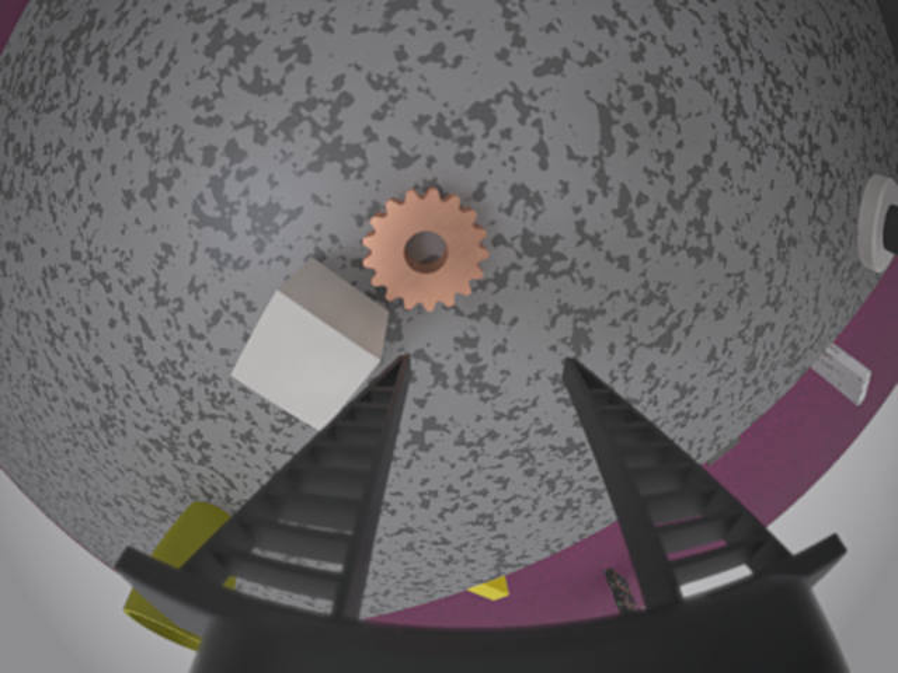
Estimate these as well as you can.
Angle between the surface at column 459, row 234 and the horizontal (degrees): 0°
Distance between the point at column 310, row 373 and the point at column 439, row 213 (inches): 2.9 in
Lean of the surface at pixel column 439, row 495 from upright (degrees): 90°
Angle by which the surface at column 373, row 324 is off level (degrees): 90°
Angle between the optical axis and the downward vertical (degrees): 27°
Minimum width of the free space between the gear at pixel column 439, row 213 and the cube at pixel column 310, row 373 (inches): 0.4 in
